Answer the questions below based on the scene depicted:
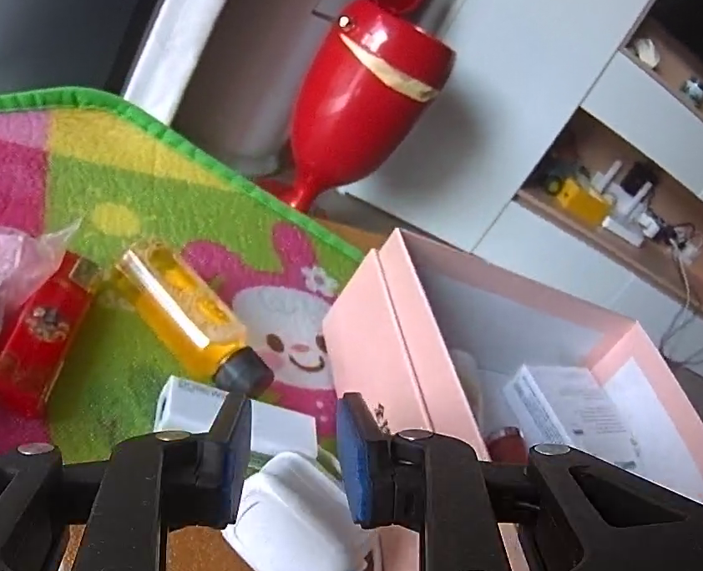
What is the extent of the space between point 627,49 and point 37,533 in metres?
1.852

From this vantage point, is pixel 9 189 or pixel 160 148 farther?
pixel 160 148

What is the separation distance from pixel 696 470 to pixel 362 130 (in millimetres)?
982

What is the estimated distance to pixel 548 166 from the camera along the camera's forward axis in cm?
191.7

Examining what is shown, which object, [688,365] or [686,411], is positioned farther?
[688,365]

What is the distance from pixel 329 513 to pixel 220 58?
4.179 feet

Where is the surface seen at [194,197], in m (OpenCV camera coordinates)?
(-0.086, -0.048, 0.333)

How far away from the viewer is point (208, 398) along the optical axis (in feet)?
0.714

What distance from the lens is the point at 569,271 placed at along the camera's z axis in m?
1.936

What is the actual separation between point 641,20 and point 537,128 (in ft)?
1.445

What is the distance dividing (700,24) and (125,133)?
1.820 m

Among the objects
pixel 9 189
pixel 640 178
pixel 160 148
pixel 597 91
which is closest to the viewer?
pixel 9 189

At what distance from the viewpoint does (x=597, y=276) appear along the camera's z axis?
195.1 cm

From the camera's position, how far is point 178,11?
100.6cm

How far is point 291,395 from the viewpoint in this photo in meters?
0.269

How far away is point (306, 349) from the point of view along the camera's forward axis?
0.298 meters

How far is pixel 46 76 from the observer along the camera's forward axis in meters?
1.056

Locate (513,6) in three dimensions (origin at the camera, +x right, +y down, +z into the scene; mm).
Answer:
(429, -703, 1446)

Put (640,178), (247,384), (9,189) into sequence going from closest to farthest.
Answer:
(247,384) → (9,189) → (640,178)

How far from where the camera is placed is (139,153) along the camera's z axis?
33.2cm

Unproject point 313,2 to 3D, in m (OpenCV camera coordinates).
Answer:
(-0.073, -0.605, 1.240)

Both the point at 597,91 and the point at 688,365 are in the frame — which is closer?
the point at 597,91

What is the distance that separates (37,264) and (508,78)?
1.543 metres
